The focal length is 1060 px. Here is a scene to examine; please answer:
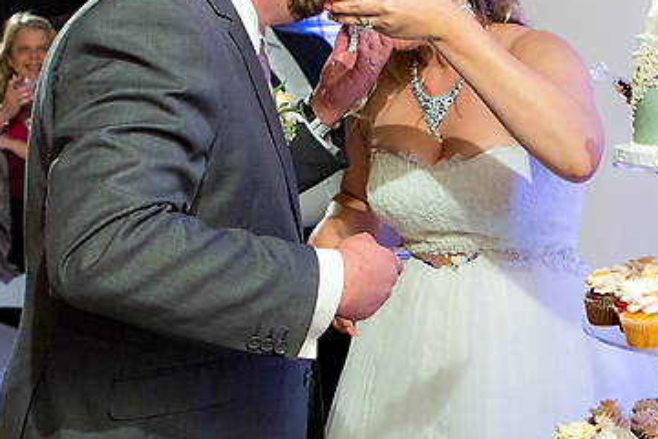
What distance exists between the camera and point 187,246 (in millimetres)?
1454

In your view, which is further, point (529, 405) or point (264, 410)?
point (529, 405)

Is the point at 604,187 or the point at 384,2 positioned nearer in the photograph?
the point at 384,2

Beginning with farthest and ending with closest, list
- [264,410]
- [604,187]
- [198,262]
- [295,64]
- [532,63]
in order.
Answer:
[295,64]
[604,187]
[532,63]
[264,410]
[198,262]

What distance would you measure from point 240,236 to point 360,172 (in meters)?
1.10

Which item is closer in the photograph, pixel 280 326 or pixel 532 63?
pixel 280 326

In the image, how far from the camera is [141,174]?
146 cm

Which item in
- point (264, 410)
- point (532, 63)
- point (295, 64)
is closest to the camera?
point (264, 410)

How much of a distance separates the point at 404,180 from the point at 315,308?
3.05ft

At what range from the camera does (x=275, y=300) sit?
4.89 ft

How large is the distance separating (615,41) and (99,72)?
199 cm

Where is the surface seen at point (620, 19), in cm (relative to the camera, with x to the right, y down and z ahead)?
(88, -60, 307)

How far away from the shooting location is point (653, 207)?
3.08 meters

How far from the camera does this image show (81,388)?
1703 millimetres

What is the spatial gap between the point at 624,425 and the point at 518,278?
71cm

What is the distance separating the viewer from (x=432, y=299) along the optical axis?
238cm

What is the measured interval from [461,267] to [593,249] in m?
0.98

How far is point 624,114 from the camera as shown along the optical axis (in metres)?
3.17

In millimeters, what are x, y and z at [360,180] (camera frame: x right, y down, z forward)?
(80, -97, 2587)

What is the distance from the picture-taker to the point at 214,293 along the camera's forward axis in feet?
4.81

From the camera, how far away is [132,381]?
5.48ft

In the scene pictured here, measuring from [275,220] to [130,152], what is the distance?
0.30m

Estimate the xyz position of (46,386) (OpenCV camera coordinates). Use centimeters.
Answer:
(-43, 25, 176)
